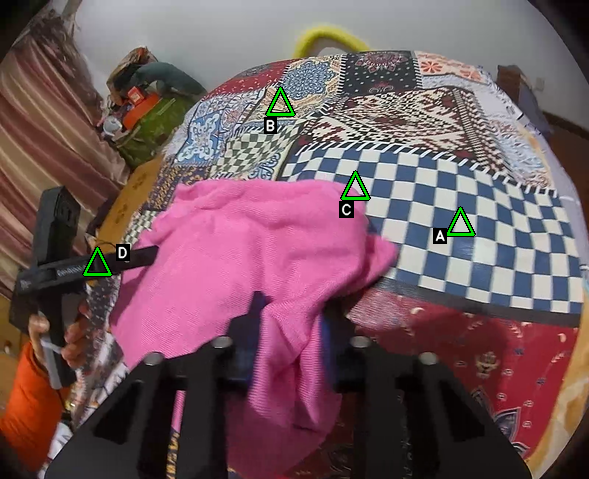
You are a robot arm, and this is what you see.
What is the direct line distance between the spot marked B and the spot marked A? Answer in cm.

39.6 centimetres.

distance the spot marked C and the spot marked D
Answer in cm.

21.2 centimetres.

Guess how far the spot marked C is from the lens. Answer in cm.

15.0 centimetres.

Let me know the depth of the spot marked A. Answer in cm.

10.6 centimetres.

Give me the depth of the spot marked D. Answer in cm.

13.8 centimetres.

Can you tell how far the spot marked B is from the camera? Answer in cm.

37.7 centimetres.

